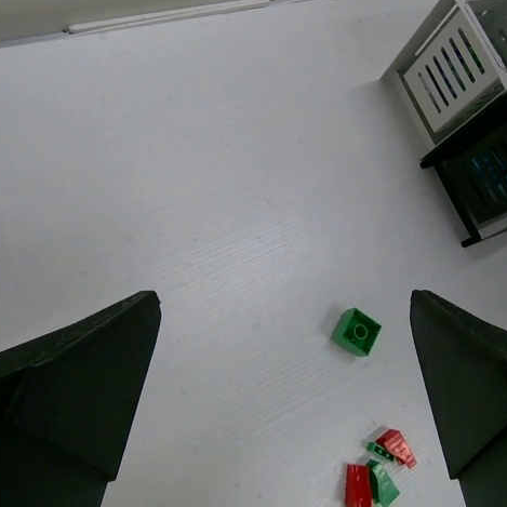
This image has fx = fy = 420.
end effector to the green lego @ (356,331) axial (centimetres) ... 10.7
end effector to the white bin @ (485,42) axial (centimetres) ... 29.6
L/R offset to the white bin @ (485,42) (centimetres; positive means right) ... +17.3
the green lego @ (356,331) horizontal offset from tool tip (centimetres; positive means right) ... +5.9
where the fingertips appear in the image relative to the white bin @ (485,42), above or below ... below
